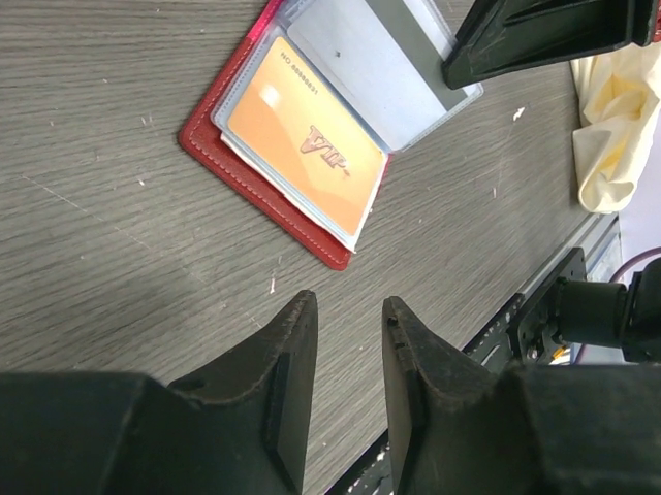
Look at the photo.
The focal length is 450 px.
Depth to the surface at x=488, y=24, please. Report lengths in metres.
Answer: 0.195 metres.
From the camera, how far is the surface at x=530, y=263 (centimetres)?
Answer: Around 41.8 centimetres.
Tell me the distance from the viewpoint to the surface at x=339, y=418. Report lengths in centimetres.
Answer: 23.7 centimetres from the camera.
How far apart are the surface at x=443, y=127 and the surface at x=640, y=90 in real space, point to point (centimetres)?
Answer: Roughly 31.0 centimetres.
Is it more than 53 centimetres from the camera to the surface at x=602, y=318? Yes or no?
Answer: No
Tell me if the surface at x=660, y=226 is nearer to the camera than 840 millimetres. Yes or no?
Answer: Yes
